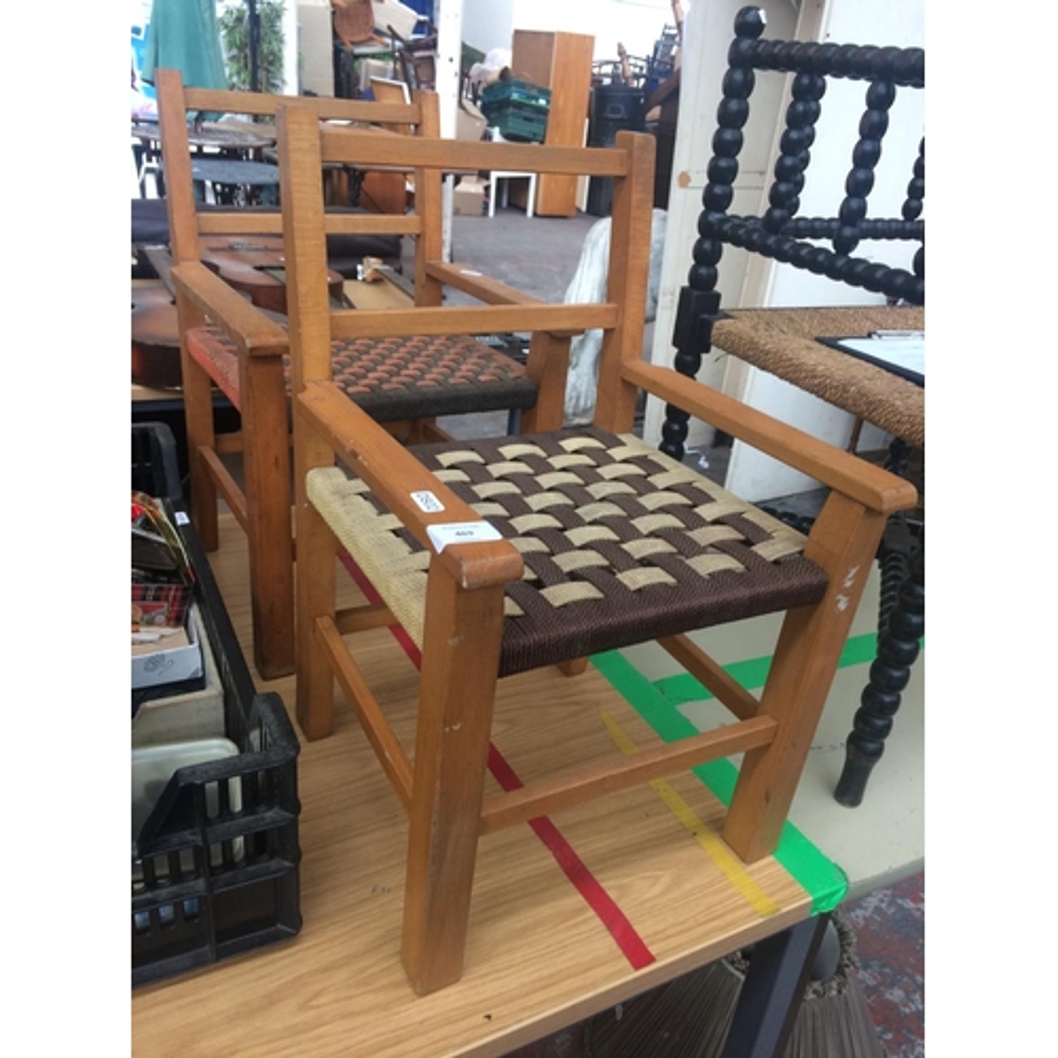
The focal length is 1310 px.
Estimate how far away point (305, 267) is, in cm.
99.1
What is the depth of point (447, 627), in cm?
79.8
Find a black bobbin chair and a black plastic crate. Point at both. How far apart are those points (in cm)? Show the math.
Black bobbin chair: pixel (800, 331), depth: about 124.3 cm
Black plastic crate: pixel (216, 805), depth: about 89.9 cm
Difference across the image: about 60.6 cm
Depth difference = 124.3 - 89.9 = 34.4 cm
Total distance = sqrt(difference across the image^2 + depth difference^2) = sqrt(60.6^2 + 34.4^2) = 69.7 cm
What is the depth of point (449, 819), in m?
0.849
